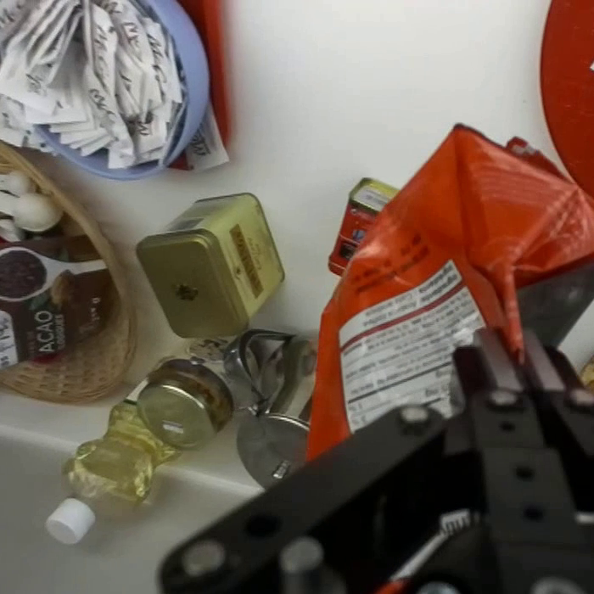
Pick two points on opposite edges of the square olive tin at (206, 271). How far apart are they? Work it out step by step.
Actual span: about 10.8 cm
Edge pixels: (156, 295), (273, 240)
Span in the image = sqrt((273 - 156)^2 + (295 - 240)^2) = 129 px
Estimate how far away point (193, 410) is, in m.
0.519
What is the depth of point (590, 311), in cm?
51.1
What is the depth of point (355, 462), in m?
0.107
